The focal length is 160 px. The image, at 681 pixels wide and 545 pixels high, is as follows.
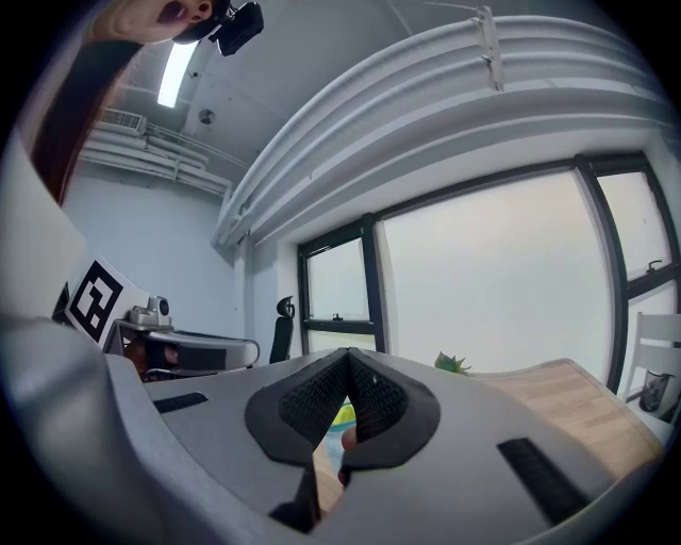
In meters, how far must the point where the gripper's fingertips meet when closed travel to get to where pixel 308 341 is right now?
1.73

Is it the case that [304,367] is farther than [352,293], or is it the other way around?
[352,293]

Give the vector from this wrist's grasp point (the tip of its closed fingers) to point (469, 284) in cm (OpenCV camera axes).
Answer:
(77.3, 3.1, 73.6)

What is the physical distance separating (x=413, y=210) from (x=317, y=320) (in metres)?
1.32

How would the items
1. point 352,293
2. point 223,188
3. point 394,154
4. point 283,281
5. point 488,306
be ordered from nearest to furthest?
point 488,306, point 394,154, point 352,293, point 283,281, point 223,188

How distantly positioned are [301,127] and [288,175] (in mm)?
390

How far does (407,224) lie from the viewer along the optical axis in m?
1.14

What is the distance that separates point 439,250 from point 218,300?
254.9 centimetres

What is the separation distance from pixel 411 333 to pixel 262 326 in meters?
1.62

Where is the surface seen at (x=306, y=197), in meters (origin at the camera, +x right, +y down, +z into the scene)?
(-0.338, -0.650, 1.320)

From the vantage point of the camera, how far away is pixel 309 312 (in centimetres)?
166.6

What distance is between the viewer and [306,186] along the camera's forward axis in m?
1.19

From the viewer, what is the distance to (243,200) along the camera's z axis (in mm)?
1186

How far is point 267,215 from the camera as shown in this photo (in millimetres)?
1541

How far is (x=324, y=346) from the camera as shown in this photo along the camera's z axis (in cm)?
150.6

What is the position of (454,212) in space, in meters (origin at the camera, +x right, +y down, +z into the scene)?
(0.735, -0.395, 0.920)

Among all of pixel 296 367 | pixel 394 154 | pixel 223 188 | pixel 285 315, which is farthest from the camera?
pixel 223 188

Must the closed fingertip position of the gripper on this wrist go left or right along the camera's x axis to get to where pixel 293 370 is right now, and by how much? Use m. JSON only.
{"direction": "left", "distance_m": 0.020}

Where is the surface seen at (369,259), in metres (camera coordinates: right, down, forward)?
(0.185, -0.091, 1.202)

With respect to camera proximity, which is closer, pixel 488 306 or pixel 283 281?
pixel 488 306

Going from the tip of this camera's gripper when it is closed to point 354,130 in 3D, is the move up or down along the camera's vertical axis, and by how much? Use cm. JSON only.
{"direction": "up", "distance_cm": 81.1}

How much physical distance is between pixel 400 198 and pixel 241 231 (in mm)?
1742

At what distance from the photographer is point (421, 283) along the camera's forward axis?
40.90 inches

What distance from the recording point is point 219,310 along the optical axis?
5.928ft

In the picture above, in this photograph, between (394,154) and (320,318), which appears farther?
(320,318)

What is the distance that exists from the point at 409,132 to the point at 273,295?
175.9 cm

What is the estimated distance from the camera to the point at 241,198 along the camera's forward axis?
3.778 feet
